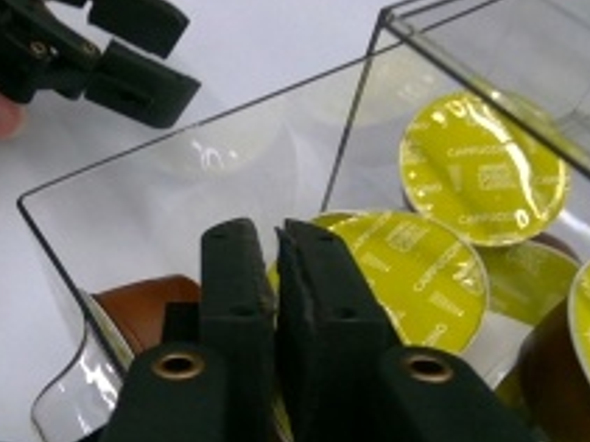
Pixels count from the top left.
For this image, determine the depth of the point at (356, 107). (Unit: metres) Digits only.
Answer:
0.190
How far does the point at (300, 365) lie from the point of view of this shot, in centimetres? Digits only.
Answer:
8.3
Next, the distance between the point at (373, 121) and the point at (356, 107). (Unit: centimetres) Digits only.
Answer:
0.8
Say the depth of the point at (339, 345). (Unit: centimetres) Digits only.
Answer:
7.9
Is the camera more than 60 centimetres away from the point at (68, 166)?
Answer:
no
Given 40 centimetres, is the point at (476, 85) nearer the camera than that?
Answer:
yes
